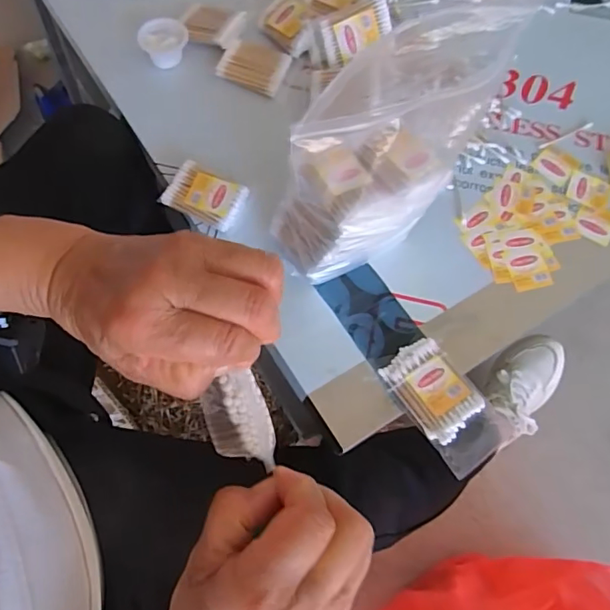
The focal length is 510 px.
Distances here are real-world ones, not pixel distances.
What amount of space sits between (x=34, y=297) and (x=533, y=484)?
2.963ft

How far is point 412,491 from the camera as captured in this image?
1.906 ft

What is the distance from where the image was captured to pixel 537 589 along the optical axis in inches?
27.79

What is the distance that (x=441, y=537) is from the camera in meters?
0.862

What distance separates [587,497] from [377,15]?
0.822 meters

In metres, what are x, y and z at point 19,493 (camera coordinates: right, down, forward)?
(-0.157, 0.104, 0.264)

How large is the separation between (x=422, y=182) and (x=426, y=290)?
0.442 feet

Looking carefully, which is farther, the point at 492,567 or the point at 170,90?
the point at 492,567

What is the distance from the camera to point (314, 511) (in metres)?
0.222

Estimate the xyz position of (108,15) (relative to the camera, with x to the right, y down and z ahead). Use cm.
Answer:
(-23.5, -34.4, 60.2)

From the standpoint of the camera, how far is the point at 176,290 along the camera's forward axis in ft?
0.718

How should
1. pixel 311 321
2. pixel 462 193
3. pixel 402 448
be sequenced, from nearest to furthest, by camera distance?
pixel 311 321, pixel 462 193, pixel 402 448

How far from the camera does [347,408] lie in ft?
1.511

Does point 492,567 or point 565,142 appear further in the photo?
point 492,567

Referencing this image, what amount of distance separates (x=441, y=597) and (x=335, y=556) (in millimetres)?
669

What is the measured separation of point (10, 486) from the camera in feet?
0.861

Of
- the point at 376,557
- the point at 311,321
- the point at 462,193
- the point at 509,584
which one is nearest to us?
the point at 311,321

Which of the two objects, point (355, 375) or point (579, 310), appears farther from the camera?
point (579, 310)

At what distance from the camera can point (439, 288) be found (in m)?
0.515

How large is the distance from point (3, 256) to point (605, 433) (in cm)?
100.1

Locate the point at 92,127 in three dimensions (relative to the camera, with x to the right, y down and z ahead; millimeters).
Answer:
(-225, -187, 529)

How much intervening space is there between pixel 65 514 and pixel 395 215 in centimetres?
30.4

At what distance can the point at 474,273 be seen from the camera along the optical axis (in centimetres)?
52.6
